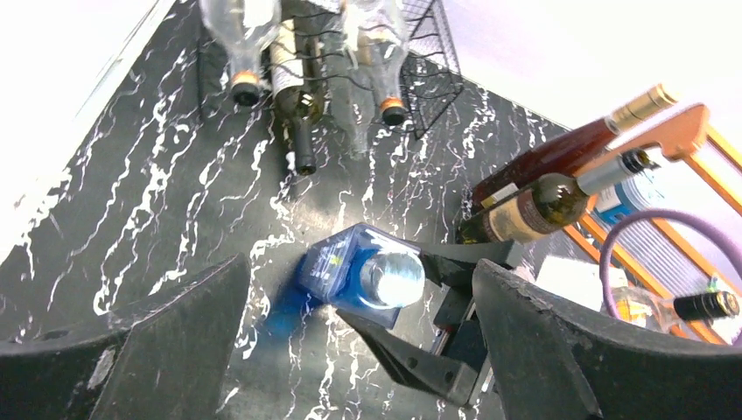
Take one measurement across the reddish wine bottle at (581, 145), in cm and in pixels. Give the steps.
Real span ≈ 31.7 cm
Opposite edges: (472, 201), (675, 98)
Span in the image = √((675 - 472)² + (201 - 98)²) = 228 px
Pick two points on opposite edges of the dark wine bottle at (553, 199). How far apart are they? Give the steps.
Real span ≈ 7.0 cm
Opposite edges: (542, 176), (567, 225)
Span in the image = √((567 - 542)² + (225 - 176)²) = 55 px
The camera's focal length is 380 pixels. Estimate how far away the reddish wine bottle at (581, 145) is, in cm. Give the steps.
Distance from the camera = focal length · real span / span in the image = 380 · 31.7 / 228 = 52.8 cm
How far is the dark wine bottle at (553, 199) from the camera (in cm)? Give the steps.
Distance from the camera = focal length · real span / span in the image = 380 · 7.0 / 55 = 48.4 cm
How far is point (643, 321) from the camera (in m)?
0.442
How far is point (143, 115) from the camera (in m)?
0.511
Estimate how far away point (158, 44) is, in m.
0.557
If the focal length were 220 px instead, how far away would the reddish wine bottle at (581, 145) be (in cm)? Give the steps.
Distance from the camera = focal length · real span / span in the image = 220 · 31.7 / 228 = 30.6 cm
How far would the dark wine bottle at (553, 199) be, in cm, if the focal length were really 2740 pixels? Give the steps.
Distance from the camera = focal length · real span / span in the image = 2740 · 7.0 / 55 = 348.7 cm
